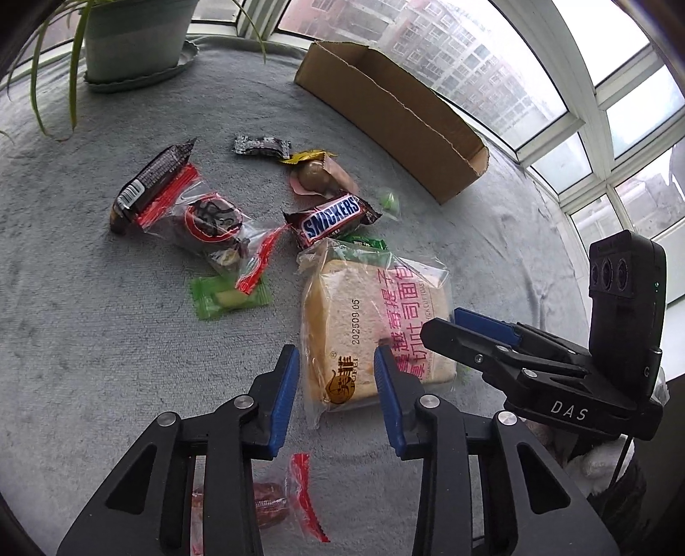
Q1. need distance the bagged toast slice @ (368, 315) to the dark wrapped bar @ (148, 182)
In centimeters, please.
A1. 14.6 cm

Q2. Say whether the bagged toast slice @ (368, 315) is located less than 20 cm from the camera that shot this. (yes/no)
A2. yes

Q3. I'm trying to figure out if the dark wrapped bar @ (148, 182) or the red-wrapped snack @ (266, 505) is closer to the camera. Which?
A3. the red-wrapped snack

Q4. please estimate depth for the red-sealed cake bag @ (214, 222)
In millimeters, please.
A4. 126 mm

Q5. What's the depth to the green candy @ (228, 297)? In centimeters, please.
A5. 14.0 cm

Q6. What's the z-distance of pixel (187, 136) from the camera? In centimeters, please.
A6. 16.5 cm

